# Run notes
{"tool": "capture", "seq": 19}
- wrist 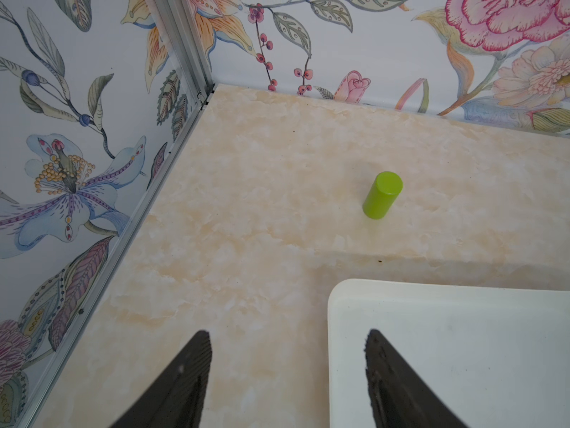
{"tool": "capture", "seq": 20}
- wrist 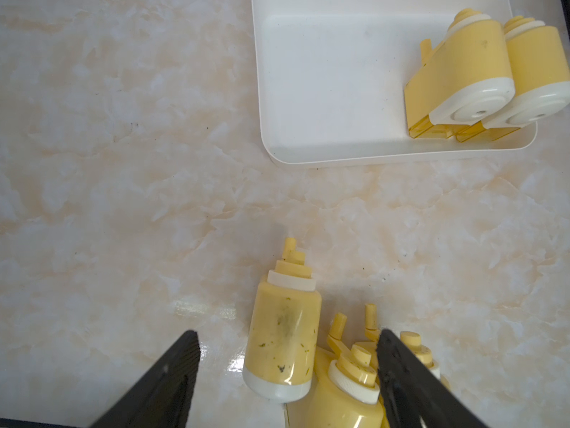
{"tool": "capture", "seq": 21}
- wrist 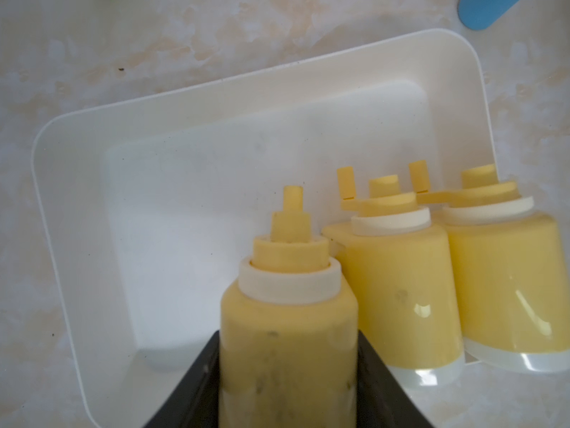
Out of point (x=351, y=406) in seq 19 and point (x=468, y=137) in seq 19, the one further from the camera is point (x=468, y=137) in seq 19.
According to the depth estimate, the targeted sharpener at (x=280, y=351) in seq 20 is 14.8 centimeters from the camera.
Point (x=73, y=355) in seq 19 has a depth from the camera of 25.1 centimeters.
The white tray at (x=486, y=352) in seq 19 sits 23.5 centimeters from the camera.
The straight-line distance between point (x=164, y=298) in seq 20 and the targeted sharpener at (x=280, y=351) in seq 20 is 13.5 centimeters.
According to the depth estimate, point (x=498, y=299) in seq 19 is 23.2 centimeters from the camera.
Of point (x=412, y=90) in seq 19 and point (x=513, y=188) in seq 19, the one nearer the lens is point (x=513, y=188) in seq 19.
